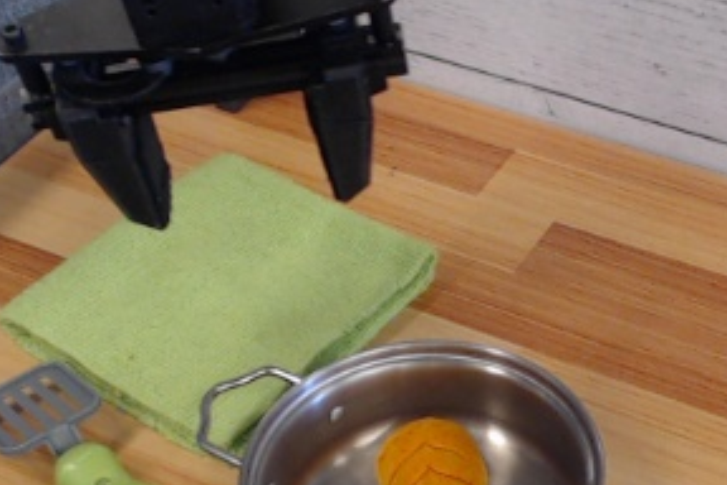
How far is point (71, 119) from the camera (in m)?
0.393
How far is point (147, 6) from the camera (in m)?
0.372
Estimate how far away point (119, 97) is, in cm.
40.2
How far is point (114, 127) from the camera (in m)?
0.398
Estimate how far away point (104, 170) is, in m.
0.409
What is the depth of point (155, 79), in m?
0.402
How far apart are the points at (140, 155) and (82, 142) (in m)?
0.019
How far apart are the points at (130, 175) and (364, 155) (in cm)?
6.3
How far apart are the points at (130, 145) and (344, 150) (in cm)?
5.6
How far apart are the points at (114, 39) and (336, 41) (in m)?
0.055
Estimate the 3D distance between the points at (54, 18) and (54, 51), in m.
0.012
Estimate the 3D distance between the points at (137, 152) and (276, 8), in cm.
5.9
